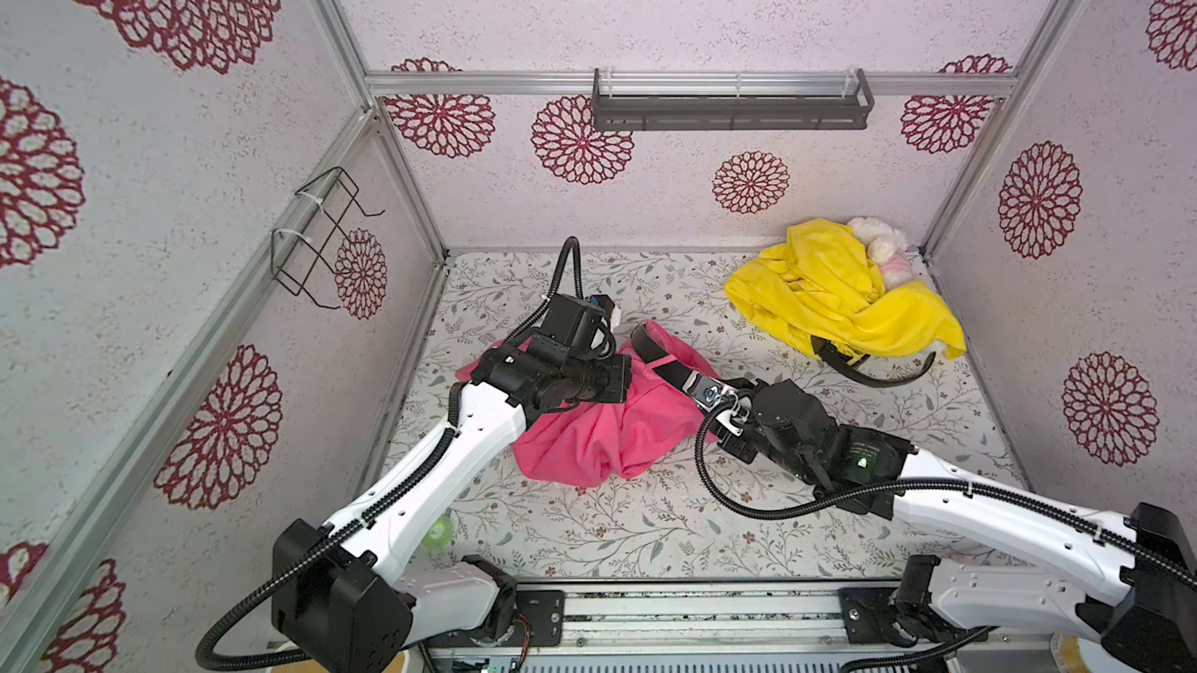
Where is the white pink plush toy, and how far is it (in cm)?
(886, 244), 102.5 cm
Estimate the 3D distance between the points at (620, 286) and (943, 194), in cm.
75.2
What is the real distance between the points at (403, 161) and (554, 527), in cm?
77.4
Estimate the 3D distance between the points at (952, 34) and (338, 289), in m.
1.153
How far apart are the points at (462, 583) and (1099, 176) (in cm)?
106.1
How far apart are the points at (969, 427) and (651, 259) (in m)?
0.727
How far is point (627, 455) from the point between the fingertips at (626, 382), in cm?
12.6
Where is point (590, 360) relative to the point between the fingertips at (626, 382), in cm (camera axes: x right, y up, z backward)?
-3.8, 4.9, 12.5
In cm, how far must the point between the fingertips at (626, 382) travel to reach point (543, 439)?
18.3
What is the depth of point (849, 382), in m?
1.007
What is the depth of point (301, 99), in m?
0.802
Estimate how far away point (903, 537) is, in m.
0.830
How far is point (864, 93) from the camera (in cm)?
91.0
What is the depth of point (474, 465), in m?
0.489
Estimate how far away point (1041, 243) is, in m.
0.931
